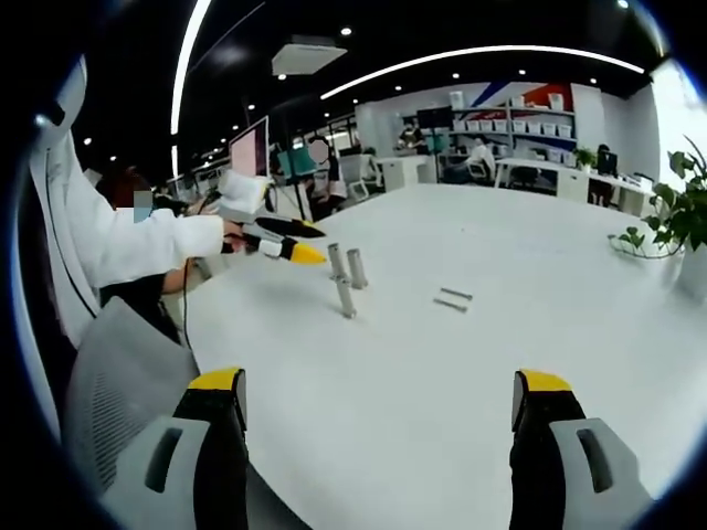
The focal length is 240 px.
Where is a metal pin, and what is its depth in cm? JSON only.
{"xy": [359, 282], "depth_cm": 37.9}
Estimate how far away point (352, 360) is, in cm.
25.5
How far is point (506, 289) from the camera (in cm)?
31.2
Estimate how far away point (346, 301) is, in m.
0.312
